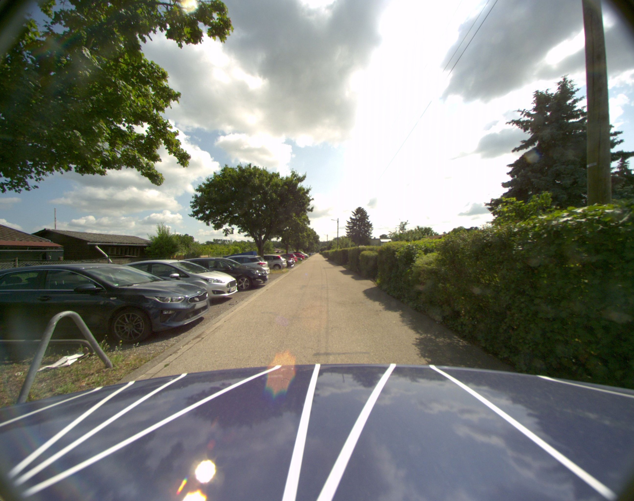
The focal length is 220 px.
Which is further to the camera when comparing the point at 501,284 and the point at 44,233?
the point at 44,233

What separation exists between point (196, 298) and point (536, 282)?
18.5 feet

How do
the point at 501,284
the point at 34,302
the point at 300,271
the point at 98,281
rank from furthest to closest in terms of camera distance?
the point at 300,271 → the point at 98,281 → the point at 34,302 → the point at 501,284

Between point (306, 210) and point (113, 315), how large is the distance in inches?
506

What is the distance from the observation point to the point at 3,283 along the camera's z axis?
13.1ft

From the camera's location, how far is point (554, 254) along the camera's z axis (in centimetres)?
229

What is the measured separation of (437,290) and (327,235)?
7298cm

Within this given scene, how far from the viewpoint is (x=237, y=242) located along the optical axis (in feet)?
150

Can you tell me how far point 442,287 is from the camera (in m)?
4.49

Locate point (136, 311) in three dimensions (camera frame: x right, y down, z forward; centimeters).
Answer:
(-315, 100, 386)

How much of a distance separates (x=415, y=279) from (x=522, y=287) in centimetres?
287

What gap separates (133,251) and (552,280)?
59.9 feet

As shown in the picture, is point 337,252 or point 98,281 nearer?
point 98,281

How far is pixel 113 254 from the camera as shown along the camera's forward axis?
1262cm

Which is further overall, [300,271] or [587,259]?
[300,271]

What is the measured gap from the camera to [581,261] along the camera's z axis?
2.04m

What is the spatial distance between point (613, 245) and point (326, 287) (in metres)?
8.78

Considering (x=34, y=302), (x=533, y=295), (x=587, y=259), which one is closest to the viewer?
(x=587, y=259)

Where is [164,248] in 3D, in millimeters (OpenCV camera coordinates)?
(-9980, -287, 14413)

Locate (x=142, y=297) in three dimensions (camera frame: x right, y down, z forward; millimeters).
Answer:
(-3315, 845, 4200)

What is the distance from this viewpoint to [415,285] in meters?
5.54

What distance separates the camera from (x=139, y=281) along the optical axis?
5.29 m

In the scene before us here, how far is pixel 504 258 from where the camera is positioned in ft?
9.35
